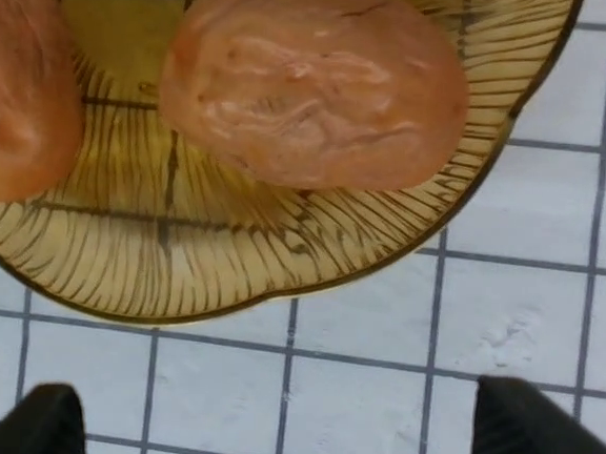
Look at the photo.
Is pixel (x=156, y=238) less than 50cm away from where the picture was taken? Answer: yes
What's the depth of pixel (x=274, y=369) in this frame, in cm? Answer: about 33.3cm
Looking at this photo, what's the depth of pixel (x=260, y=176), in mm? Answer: about 287mm
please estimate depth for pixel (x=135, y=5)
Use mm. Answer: about 333mm
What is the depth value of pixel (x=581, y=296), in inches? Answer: about 12.7in
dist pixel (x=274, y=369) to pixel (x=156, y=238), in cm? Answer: about 6.2cm
